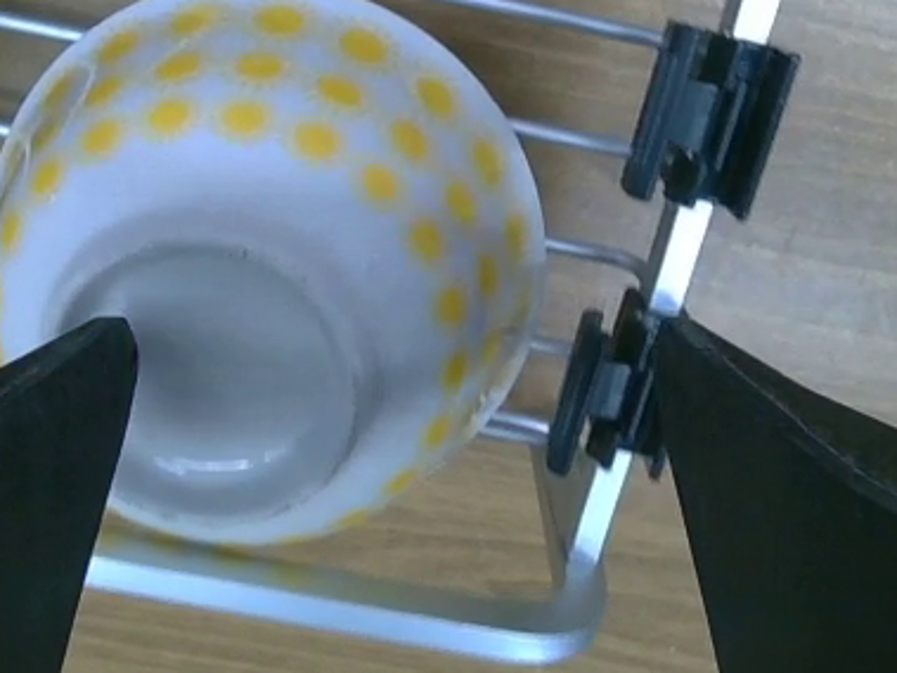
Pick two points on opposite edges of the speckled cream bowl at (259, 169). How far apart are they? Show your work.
Real size: about 10.2 cm
Edges: (90, 34), (432, 467)
Size in pixels = sqrt((432 - 90)^2 + (467 - 34)^2) = 552 px
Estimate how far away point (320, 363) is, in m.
0.151
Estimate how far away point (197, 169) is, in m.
0.147
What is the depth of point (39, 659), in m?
0.115
